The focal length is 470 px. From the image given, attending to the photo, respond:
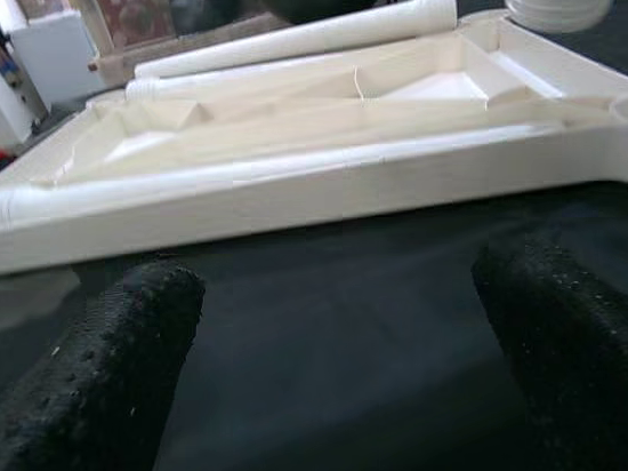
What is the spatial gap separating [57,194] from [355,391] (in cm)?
24.2

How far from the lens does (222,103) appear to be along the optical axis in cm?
46.6

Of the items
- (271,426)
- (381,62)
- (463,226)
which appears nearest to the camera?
(271,426)

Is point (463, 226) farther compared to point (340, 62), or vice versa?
point (340, 62)

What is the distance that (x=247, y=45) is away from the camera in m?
0.547

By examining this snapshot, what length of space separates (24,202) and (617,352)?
1.100 feet

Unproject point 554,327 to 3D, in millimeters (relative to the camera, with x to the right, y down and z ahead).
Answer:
(39, 15, 75)

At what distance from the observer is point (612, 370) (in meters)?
0.063

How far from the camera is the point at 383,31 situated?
0.513 meters

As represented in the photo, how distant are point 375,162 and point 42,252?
0.212 meters

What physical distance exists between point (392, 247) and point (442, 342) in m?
0.072

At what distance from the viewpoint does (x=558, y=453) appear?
0.077 metres

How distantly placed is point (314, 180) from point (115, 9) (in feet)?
4.053

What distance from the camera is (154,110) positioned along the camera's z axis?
0.518 meters

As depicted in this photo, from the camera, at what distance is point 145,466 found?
0.073m

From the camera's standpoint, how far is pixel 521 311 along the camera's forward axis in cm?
8.5

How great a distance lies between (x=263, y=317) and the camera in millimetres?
222

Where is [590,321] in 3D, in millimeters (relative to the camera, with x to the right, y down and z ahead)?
(40, 13, 68)

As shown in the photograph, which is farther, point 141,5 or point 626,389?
point 141,5

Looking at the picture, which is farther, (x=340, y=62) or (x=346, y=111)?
(x=340, y=62)

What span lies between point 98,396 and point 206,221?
0.209 meters

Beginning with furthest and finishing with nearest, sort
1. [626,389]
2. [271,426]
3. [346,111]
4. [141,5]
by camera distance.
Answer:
[141,5] → [346,111] → [271,426] → [626,389]

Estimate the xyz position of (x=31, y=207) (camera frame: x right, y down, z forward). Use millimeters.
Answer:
(-182, -18, 300)
